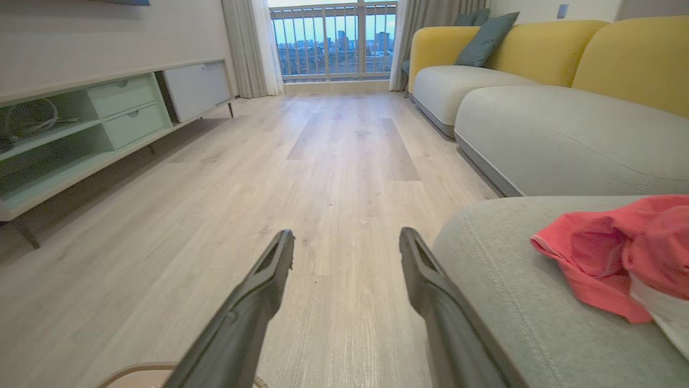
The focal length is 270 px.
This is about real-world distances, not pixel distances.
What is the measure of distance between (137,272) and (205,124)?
1.946 m

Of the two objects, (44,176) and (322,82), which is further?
(322,82)

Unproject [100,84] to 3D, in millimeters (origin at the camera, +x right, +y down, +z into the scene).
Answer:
(-1132, -513, 1204)

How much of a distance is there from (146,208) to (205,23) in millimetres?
2418

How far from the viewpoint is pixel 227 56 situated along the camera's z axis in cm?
324.4

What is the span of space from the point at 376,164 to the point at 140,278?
116.2cm

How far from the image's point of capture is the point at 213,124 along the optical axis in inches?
96.65

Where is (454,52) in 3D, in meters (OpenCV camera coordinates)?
(1.059, -1.368, 2.567)

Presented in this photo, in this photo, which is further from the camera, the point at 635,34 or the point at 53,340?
the point at 635,34

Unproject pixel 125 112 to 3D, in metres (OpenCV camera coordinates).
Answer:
(-1.126, -0.422, 1.347)

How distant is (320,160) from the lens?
5.266 ft

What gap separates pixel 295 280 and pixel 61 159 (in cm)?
135.3

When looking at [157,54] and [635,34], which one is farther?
[157,54]

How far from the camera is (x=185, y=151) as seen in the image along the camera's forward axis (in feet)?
6.100

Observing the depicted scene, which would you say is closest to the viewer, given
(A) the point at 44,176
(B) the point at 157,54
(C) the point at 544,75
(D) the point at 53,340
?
(D) the point at 53,340

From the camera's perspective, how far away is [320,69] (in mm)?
3867

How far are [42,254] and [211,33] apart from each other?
275.9cm

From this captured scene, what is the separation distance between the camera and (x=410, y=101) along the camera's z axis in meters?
2.952

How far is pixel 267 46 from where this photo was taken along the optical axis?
3.381 metres

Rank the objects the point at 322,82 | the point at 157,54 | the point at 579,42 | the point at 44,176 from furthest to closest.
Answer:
the point at 322,82 > the point at 157,54 > the point at 579,42 > the point at 44,176

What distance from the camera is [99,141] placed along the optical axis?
1273mm

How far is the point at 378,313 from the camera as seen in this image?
68.7cm

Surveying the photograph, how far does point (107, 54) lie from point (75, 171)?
89.3 cm
